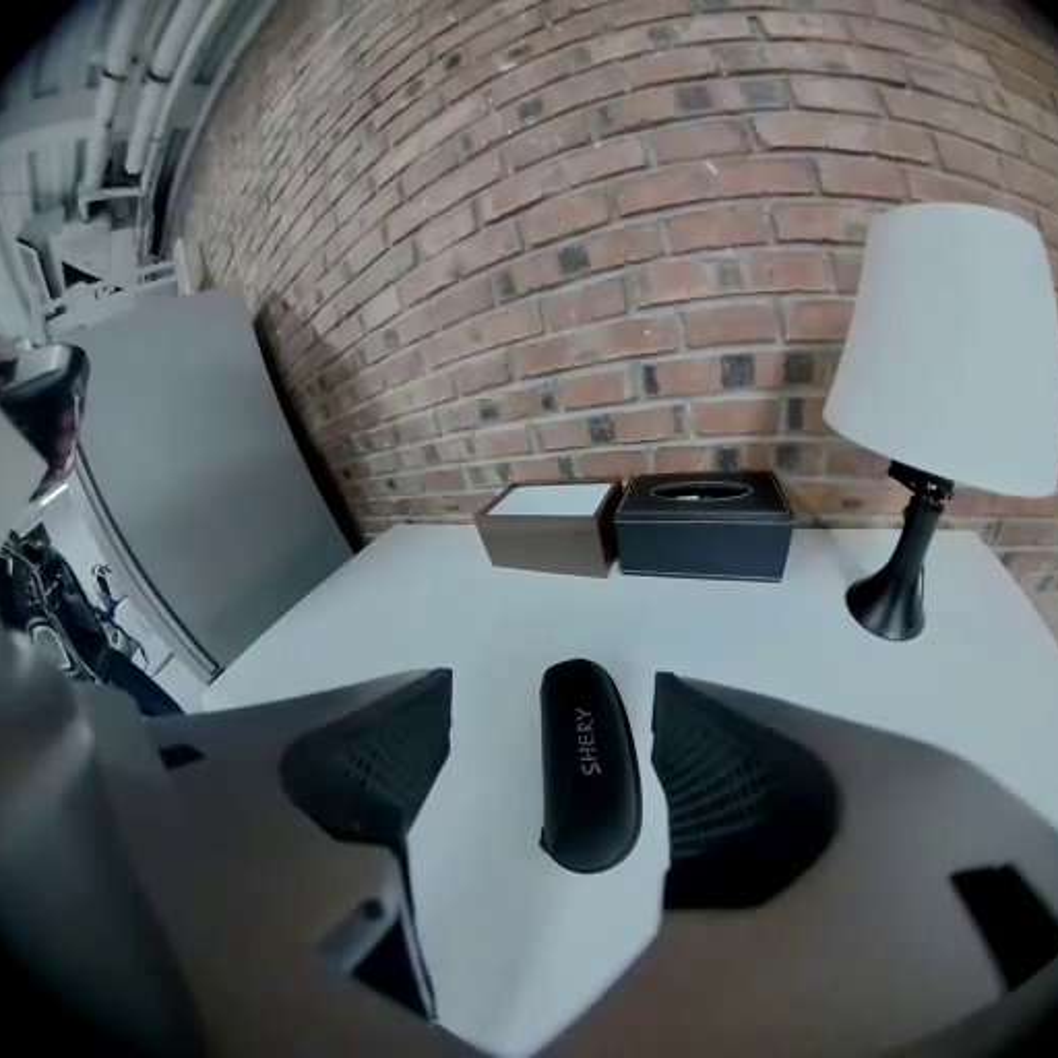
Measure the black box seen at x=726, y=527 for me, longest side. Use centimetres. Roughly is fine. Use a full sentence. The overall length of the black box seen at x=726, y=527 works out to 20 centimetres.
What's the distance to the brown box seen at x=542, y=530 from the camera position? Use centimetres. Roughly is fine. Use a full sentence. The depth at the brown box seen at x=542, y=530 is 42 centimetres.
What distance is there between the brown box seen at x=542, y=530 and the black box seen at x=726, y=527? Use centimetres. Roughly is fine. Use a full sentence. distance from the brown box seen at x=542, y=530 to the black box seen at x=726, y=527 is roughly 23 centimetres
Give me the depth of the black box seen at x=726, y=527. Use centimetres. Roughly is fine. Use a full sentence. The estimated depth of the black box seen at x=726, y=527 from the camera is 32 centimetres.
